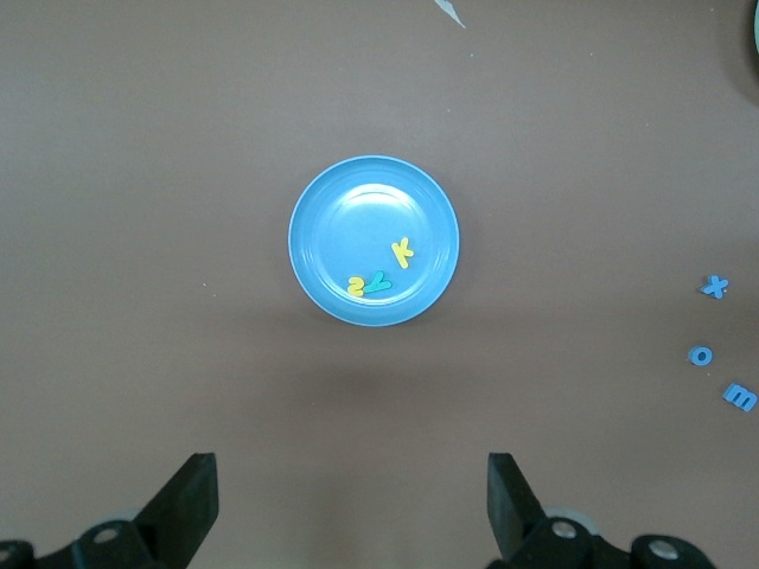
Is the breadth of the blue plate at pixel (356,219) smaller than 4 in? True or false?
false
